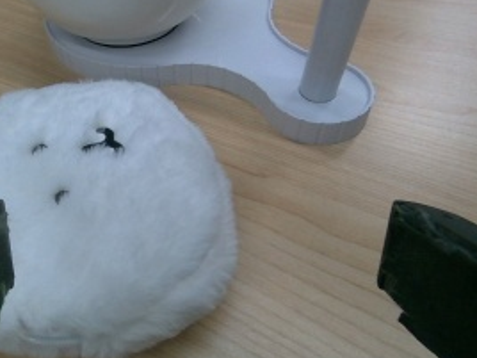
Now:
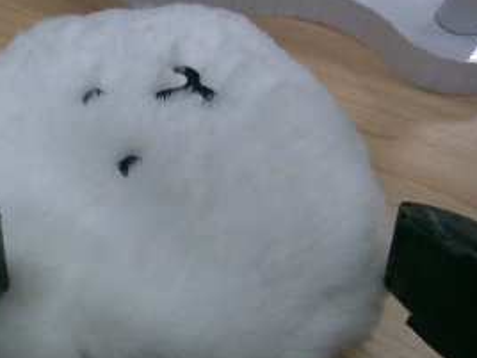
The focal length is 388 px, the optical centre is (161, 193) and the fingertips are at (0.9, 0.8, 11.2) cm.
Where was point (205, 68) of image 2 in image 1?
[118, 129]
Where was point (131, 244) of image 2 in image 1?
[57, 249]
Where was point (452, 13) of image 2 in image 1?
[307, 87]
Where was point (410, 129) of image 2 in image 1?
[278, 169]
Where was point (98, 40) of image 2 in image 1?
[45, 109]
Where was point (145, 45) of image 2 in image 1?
[77, 113]
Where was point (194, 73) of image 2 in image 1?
[111, 132]
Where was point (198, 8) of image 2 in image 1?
[123, 83]
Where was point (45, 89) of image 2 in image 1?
[4, 144]
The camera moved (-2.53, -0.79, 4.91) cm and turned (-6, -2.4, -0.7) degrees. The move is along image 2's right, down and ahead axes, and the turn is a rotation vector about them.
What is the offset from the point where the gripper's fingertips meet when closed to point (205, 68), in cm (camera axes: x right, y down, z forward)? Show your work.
In image 1: (118, 129)
Lens distortion: small
With the camera's turn undone = (118, 129) rotated by (6, 2.4, 0.7) degrees = (135, 86)
Shift in x = 135 - 205 = -70 px
Pixels from centre = 135 - 161 = -26 px
Depth = (focal length × move right - pixels from centre × move ahead) / shift = (388 × (-2.53) - (-26) × 4.91) / (-70) = (-981.64 - (-127.66)) / (-70) = -853.98 / (-70) = 12.2 cm
Right of the camera = (x - centre x) × depth / focal length = (205 - 161) × 12.2 / 388 = 1.4 cm
Down from the camera = (y - centre y) × depth / focal length = (68 - 193) × 12.2 / 388 = -3.9 cm
From the fingertips = (right, down, depth) - fingertips = (1.4, -3.9, 12.2) - (0.9, 0.8, 11.2) = (0.5, -4.7, 1.0) cm
Between the fingers? no
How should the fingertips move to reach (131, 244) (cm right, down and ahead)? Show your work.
In image 1: (57, 249)
Lens distortion: small
With the camera's turn undone = (57, 249) rotated by (6, 2.4, 0.7) degrees = (75, 206)
Shift in x = 75 - 131 = -56 px
Pixels from centre = 75 - 161 = -86 px
Depth = (focal length × move right - pixels from centre × move ahead) / shift = (388 × (-2.53) - (-86) × 4.91) / (-56) = (-981.64 - (-422.26)) / (-56) = -559.38 / (-56) = 10.0 cm
Right of the camera = (x - centre x) × depth / focal length = (131 - 161) × 10.0 / 388 = -0.8 cm
Down from the camera = (y - centre y) × depth / focal length = (244 - 193) × 10.0 / 388 = 1.3 cm
From the fingertips = (right, down, depth) - fingertips = (-0.8, 1.3, 10.0) - (0.9, 0.8, 11.2) = (-1.7, 0.5, -1.2) cm
Between the fingers? yes
